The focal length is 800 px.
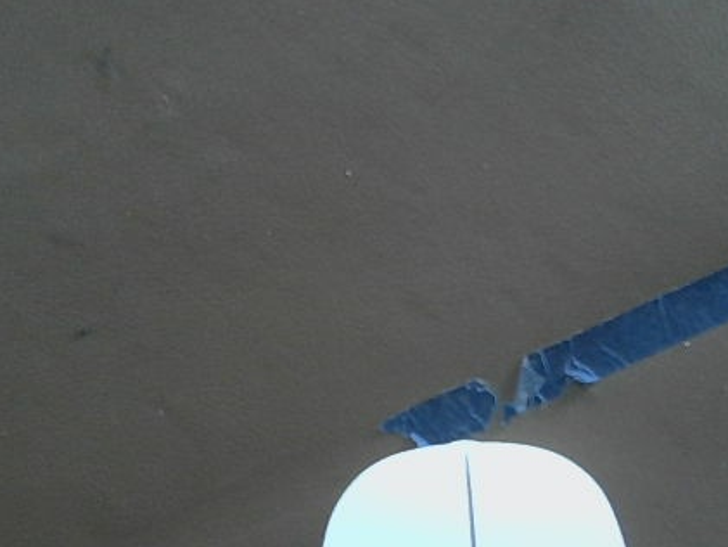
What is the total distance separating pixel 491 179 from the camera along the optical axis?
15.7 centimetres

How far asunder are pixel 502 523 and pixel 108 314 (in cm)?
8.6

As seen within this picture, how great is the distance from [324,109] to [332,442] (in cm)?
6.5

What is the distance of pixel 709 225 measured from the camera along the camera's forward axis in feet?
0.506

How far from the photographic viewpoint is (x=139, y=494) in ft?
0.524

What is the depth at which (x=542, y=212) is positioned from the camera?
156mm

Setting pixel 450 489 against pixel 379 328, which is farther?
pixel 379 328

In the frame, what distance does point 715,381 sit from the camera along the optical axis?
0.504 ft

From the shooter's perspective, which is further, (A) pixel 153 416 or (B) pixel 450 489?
(A) pixel 153 416

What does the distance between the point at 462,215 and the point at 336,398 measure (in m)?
0.044

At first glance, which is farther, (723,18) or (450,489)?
(723,18)

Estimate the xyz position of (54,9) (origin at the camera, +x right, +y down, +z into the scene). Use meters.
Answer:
(-0.060, -0.051, 0.162)

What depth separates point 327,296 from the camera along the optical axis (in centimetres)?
15.8

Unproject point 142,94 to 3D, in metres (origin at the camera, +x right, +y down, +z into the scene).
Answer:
(-0.043, -0.035, 0.161)

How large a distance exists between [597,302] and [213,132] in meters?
0.082

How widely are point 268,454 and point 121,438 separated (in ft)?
0.095

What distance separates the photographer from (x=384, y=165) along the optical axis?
158mm

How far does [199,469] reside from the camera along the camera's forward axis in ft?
0.522

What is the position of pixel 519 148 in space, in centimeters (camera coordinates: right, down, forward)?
(3.0, -2.4, 15.7)

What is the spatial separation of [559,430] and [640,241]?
0.040 metres

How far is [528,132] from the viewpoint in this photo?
0.513 ft
